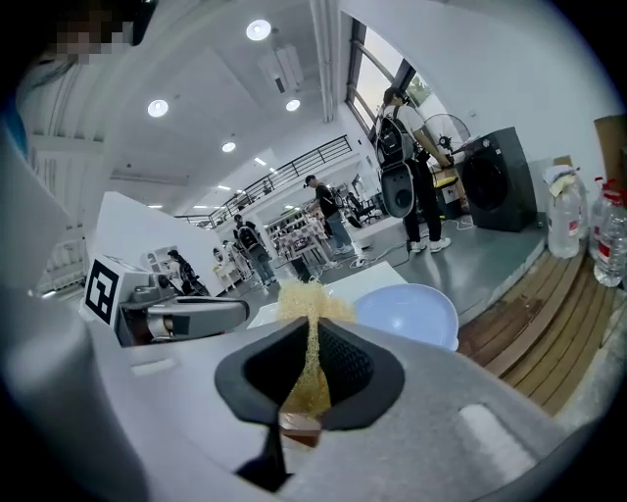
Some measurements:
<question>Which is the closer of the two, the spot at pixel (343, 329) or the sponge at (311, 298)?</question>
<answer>spot at pixel (343, 329)</answer>
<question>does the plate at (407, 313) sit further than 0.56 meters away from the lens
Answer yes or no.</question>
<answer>no</answer>
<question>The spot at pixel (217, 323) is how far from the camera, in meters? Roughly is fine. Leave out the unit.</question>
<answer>0.12</answer>
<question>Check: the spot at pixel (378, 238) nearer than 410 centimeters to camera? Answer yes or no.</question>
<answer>yes</answer>
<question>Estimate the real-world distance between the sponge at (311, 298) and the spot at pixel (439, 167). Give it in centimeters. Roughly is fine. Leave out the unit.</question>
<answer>279</answer>
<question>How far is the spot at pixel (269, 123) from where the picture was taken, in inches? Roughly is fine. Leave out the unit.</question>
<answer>157</answer>
